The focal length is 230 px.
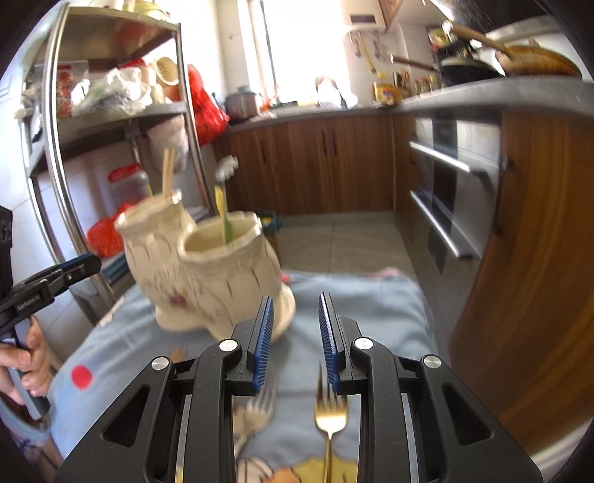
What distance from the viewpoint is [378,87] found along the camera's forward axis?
54.40 inches

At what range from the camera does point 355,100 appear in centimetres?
151.3

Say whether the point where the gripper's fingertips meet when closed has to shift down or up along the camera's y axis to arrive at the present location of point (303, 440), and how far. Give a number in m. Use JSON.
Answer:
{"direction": "down", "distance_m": 0.112}

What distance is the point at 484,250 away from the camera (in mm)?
381

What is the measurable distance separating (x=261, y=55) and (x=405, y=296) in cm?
226.1

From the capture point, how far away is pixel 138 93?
41.0 cm

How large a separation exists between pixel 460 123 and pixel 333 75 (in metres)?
1.57

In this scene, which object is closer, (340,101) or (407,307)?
(407,307)

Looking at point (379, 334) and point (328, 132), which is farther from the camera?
point (328, 132)

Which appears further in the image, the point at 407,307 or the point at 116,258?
the point at 116,258

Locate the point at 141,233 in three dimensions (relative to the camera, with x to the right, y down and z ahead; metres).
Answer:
(-0.143, -0.012, 0.174)

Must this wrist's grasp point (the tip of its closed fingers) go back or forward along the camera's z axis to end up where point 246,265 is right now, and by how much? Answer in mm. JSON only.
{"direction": "forward", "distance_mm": 47}

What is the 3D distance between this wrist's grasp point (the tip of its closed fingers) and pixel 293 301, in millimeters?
115

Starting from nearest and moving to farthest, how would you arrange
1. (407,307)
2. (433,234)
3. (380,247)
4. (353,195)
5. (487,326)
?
1. (407,307)
2. (487,326)
3. (433,234)
4. (380,247)
5. (353,195)

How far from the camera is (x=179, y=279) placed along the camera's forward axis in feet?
0.61

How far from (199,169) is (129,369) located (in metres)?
0.75

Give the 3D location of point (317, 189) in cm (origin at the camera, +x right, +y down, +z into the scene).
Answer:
(13.4, -37.4, 147.5)

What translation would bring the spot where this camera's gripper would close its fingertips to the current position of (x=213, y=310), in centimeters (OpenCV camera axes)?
(-7.1, 1.8, 4.9)

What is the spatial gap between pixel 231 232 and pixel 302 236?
1.30m

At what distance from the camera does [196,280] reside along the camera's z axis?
0.17 meters

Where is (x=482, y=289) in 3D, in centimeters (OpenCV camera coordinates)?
(41.5, 9.6, 38.2)

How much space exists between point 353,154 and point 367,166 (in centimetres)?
11.7

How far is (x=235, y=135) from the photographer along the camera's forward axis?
1.37 metres

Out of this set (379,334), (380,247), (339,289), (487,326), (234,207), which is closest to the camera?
(379,334)

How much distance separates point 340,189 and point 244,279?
1.37 metres

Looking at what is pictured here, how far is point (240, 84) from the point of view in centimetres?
153.1

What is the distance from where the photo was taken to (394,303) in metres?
0.23
